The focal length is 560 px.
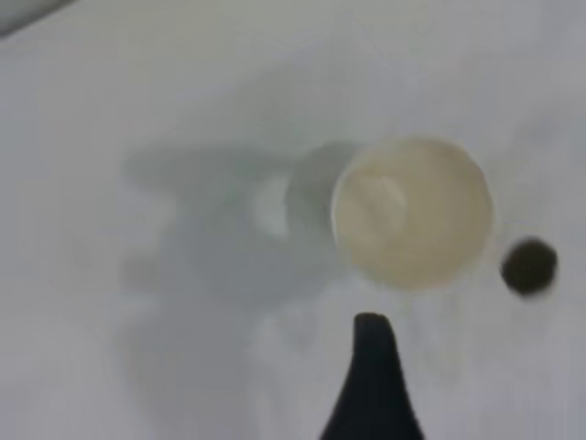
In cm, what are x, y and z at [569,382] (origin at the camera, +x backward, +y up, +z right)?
(-45.4, -12.5, 21.6)

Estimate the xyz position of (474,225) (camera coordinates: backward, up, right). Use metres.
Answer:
(-0.433, 0.001, 0.135)

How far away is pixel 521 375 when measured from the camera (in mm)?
450

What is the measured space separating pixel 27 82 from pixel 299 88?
19.3 centimetres

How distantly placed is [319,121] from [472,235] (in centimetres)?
14.7

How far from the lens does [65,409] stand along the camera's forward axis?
41.8cm

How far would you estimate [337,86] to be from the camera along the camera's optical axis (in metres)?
0.422

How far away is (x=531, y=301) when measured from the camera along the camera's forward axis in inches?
17.57

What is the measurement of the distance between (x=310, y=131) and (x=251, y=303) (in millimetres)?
138

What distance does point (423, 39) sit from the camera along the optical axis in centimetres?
42.7

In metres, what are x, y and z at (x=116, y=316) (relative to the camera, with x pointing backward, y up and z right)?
(-0.416, -0.066, -0.135)

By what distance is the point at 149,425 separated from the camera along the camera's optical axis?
425 mm

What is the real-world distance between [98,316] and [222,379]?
103 millimetres

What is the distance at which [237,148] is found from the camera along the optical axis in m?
0.416

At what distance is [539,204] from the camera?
442 millimetres

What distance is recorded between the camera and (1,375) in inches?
16.20

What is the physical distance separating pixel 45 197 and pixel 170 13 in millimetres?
160

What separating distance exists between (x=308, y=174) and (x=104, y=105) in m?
0.154
